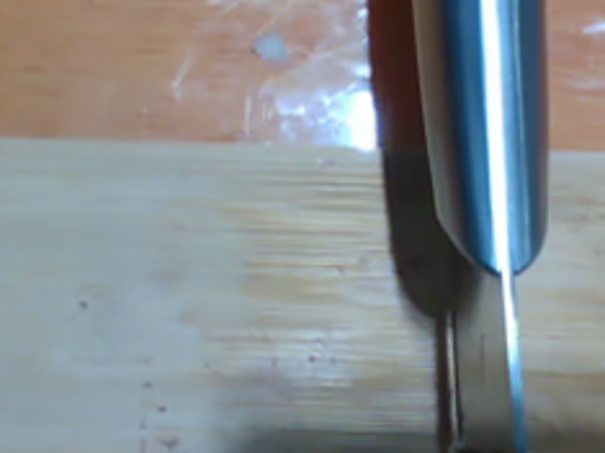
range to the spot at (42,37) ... 307 millimeters
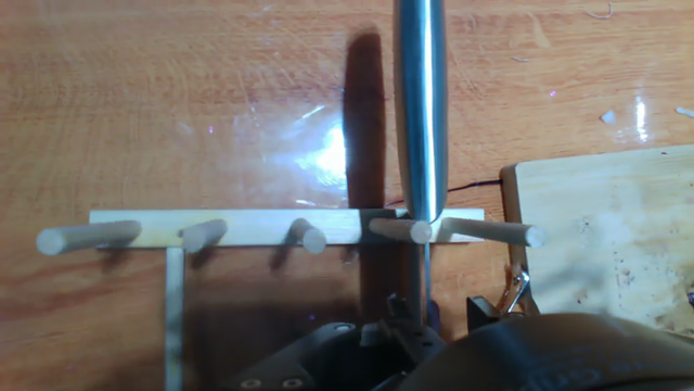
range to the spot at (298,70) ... 290 millimeters
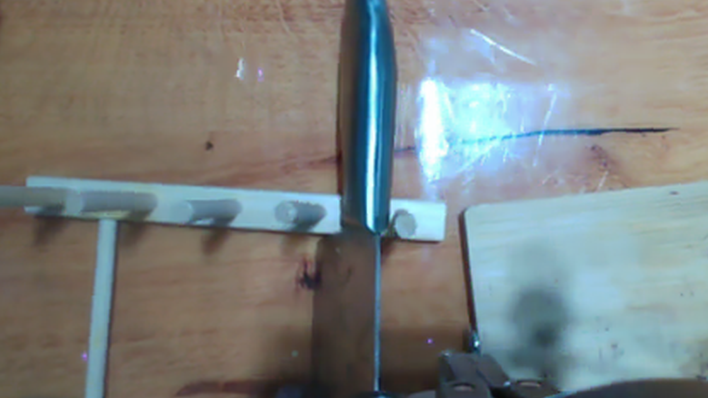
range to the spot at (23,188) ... 331 millimeters
